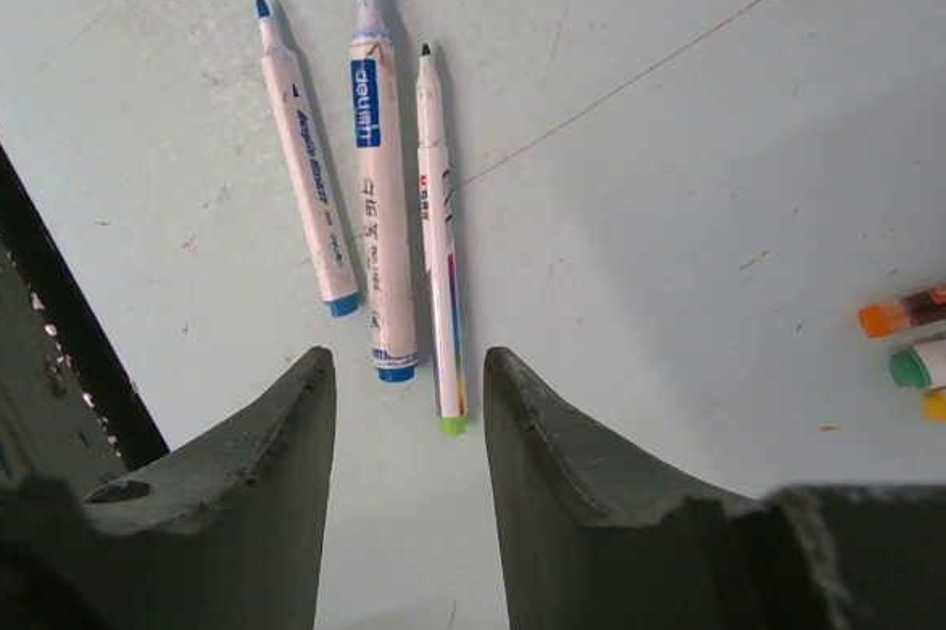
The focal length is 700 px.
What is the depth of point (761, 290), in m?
0.216
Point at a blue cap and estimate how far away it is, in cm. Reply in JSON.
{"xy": [345, 305], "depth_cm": 24.6}
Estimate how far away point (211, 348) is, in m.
0.274
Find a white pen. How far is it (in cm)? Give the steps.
Pixel: (302, 147)
Edge pixels: (263, 0), (346, 314)
Span in the image = √((346 - 263)² + (314 - 0)²) = 325 px
True span ≈ 11.2 cm
Distance from the camera = focal length · true span / span in the image = 700 · 11.2 / 325 = 24.1 cm
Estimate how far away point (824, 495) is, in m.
0.035
